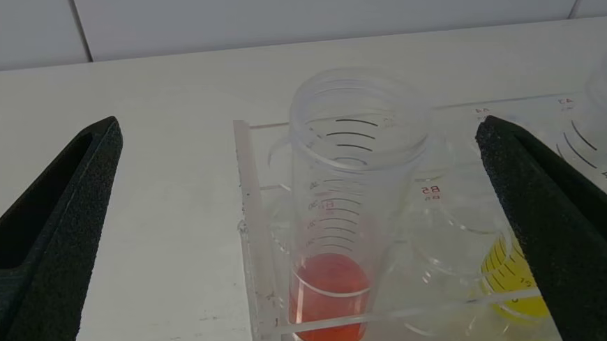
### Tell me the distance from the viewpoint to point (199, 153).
Roughly 26.7 centimeters.

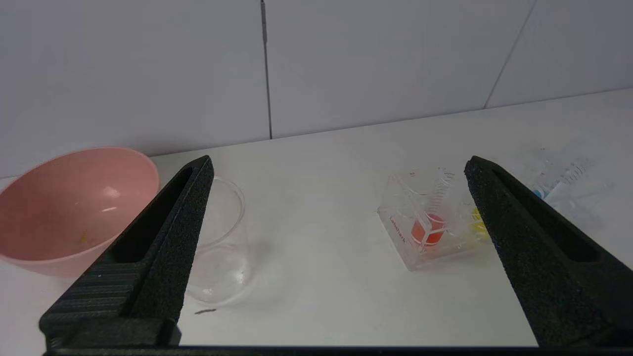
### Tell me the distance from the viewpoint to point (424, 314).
Roughly 31.8 centimeters.

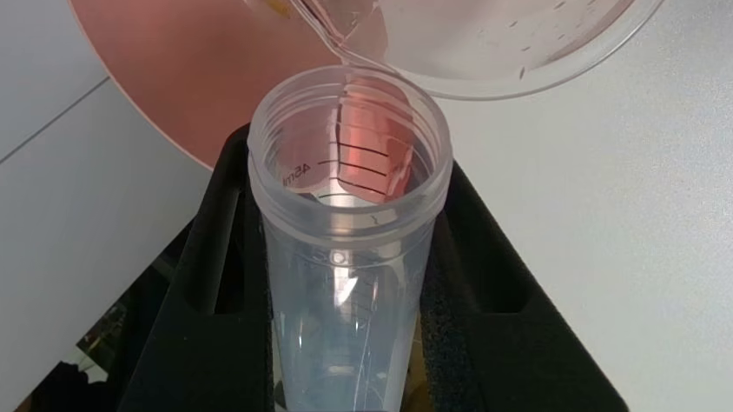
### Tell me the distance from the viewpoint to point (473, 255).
Roughly 9.3 centimeters.

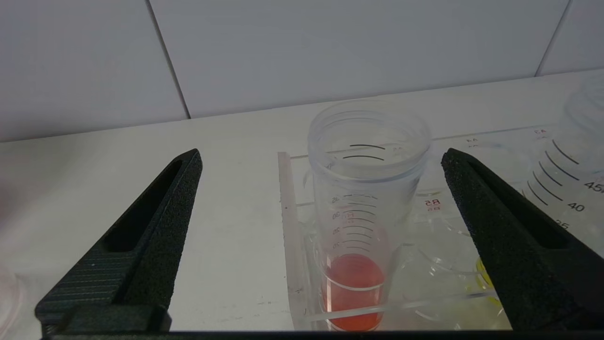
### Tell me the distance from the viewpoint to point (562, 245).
Roughly 6.9 centimeters.

